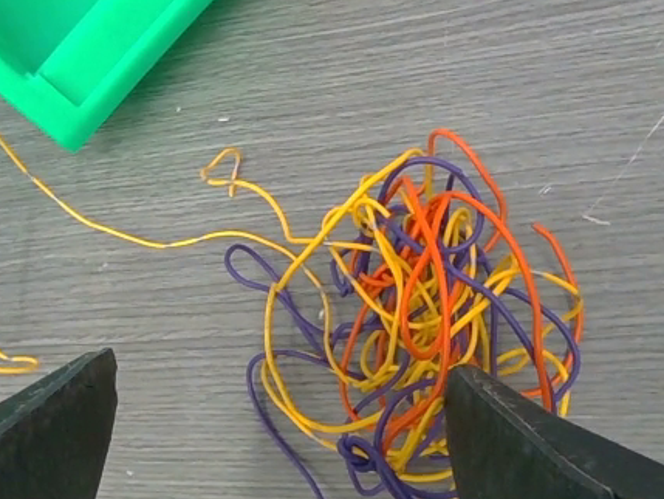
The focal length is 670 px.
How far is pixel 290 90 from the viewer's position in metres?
0.268

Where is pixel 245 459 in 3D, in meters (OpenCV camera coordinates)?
(-0.031, 0.073, 0.228)

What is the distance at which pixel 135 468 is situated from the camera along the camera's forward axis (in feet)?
0.777

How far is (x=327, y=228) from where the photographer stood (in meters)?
0.238

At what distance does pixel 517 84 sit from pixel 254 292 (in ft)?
0.392

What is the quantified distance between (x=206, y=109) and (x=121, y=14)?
0.158 feet

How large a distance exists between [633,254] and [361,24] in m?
0.133

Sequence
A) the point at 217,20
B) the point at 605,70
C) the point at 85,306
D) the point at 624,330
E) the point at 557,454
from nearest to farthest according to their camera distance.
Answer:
the point at 557,454 < the point at 624,330 < the point at 605,70 < the point at 85,306 < the point at 217,20

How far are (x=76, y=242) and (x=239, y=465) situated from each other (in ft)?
0.380

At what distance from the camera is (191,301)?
0.824 feet

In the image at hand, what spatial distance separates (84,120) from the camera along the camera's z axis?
24.9cm

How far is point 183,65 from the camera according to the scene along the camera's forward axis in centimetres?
28.4

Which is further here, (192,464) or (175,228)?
(175,228)

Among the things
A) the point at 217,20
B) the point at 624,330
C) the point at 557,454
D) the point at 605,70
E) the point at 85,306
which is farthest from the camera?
the point at 217,20

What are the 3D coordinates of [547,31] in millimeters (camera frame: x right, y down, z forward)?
(76, -77, 249)

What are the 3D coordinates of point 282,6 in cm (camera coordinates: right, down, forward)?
(-2.1, -9.9, 28.0)

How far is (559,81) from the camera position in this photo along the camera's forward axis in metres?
0.242

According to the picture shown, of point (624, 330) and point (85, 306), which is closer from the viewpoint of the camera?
point (624, 330)

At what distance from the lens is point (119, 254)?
0.265 metres

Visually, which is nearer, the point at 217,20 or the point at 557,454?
the point at 557,454

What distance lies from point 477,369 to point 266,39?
186 mm

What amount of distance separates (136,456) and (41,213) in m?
0.114

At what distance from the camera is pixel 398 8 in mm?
266
